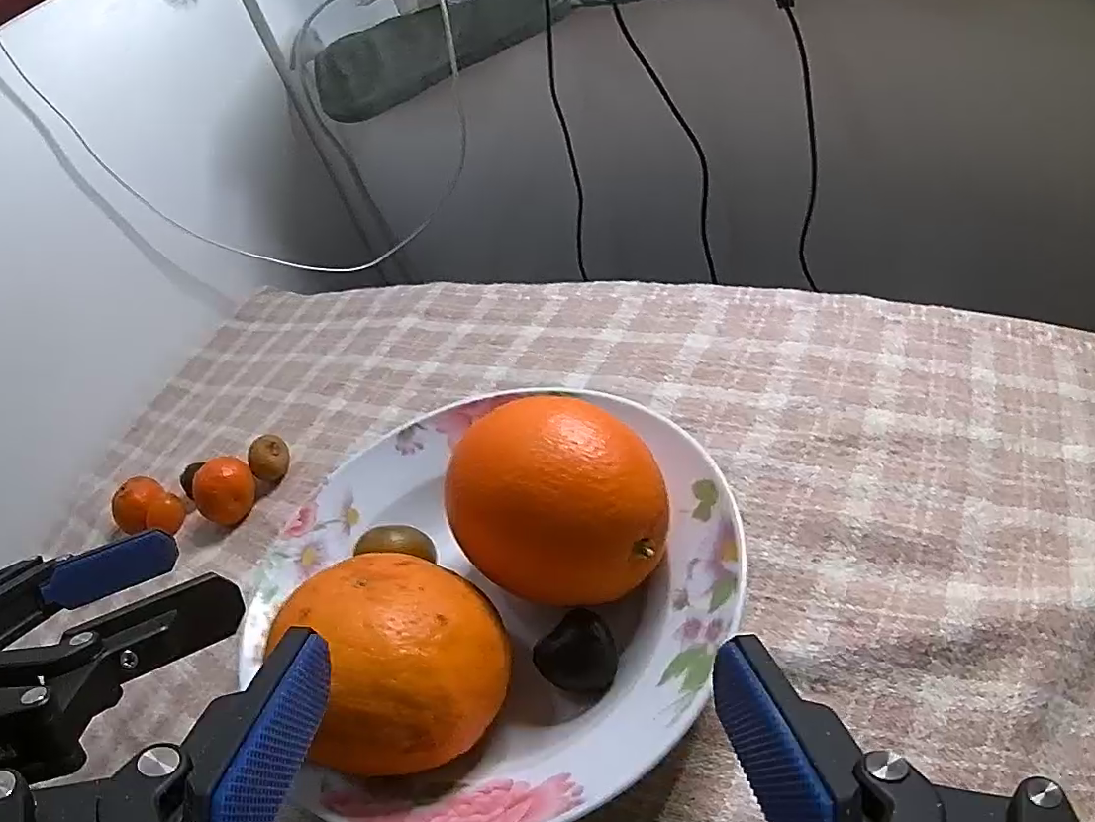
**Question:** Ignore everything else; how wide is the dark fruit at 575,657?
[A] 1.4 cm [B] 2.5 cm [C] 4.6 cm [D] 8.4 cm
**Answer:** B

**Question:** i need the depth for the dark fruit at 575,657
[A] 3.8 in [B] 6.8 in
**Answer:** B

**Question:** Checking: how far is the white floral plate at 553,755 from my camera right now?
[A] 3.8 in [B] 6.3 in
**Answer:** B

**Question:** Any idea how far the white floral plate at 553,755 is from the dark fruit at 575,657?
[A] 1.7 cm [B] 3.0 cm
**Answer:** B

